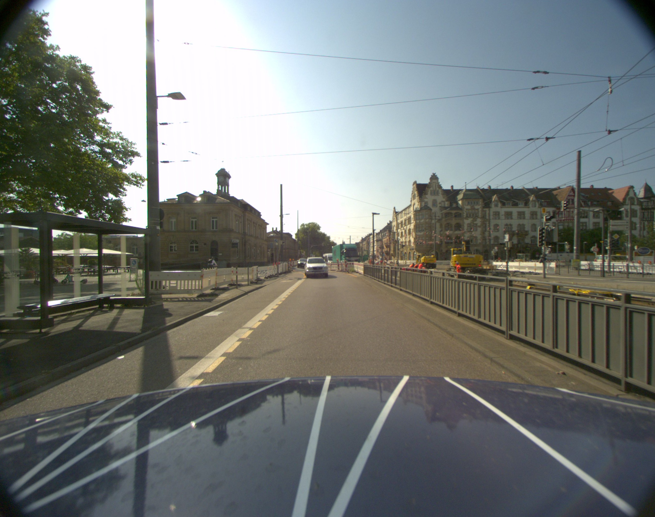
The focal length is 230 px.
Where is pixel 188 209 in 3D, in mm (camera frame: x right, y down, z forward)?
(-22711, -8292, 37152)

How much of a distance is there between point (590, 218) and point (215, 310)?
9736cm

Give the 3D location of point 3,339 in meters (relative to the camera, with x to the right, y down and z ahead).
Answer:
(-6.68, 1.61, 4.72)

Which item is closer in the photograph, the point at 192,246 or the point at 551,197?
the point at 192,246

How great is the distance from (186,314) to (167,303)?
2.48m

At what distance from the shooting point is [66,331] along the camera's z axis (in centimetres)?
529

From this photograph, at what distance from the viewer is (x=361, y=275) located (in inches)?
841

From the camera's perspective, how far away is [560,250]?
5818 cm

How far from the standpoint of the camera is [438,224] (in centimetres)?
6456

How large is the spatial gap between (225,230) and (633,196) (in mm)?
104805

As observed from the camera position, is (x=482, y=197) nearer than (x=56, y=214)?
No

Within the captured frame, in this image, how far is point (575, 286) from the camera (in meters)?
13.0

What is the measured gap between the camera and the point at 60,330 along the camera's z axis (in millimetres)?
5354

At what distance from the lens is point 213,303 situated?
8923 mm

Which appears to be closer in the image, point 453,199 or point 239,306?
point 239,306

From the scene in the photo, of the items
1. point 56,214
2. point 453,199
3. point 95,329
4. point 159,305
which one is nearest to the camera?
point 95,329

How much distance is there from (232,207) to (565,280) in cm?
3921

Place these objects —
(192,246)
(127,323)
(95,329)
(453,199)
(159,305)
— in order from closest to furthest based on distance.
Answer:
(95,329), (127,323), (159,305), (192,246), (453,199)

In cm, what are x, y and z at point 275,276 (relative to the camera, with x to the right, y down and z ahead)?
(-488, 140, 2086)

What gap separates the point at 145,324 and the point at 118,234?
8.47 feet

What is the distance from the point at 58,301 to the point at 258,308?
25.3ft

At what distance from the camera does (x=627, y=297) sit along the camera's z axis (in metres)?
10.5

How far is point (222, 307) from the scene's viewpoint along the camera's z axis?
8368 mm
